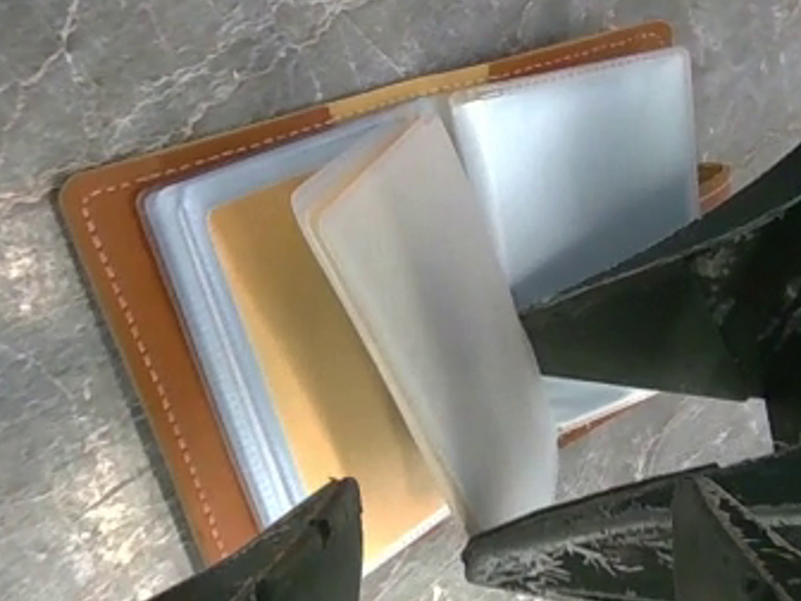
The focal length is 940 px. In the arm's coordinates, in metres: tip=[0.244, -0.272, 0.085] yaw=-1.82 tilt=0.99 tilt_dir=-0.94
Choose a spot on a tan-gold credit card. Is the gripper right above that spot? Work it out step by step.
Tan-gold credit card: pixel (287, 335)
Spot straight below the gripper: (296, 442)
Gap right in the picture ≈ -0.001 m
Gap up in the picture ≈ 0.023 m
Picture right, in the arm's axes = (cos(yaw), sin(yaw)) = (cos(-1.82), sin(-1.82)) = (-0.247, -0.969)
Picture up, in the arm's axes = (-sin(yaw), cos(yaw)) = (0.969, -0.247)
Move = gap right × picture right + gap up × picture up = -0.001 × (-0.247, -0.969) + 0.023 × (0.969, -0.247) = (0.023, -0.005) m
Target = tip + move = (0.244, -0.272) + (0.023, -0.005) = (0.267, -0.277) m
Length of the move = √(0.023² + (-0.005)²) = 0.024 m
Lined up (within 0.02 m)? 0.024 ≥ 0.02, so no
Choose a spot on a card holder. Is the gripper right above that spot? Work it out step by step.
Card holder: pixel (110, 275)
Spot straight below the gripper: (296, 442)
Gap right in the picture ≈ -0.034 m
Gap up in the picture ≈ 0.036 m
Picture right, in the arm's axes = (cos(yaw), sin(yaw)) = (cos(-1.82), sin(-1.82)) = (-0.247, -0.969)
Picture up, in the arm's axes = (-sin(yaw), cos(yaw)) = (0.969, -0.247)
Move = gap right × picture right + gap up × picture up = -0.034 × (-0.247, -0.969) + 0.036 × (0.969, -0.247) = (0.043, 0.024) m
Target = tip + move = (0.244, -0.272) + (0.043, 0.024) = (0.287, -0.248) m
Length of the move = √(0.043² + 0.024²) = 0.049 m
Lined up (within 0.02 m)? 0.049 ≥ 0.02, so no
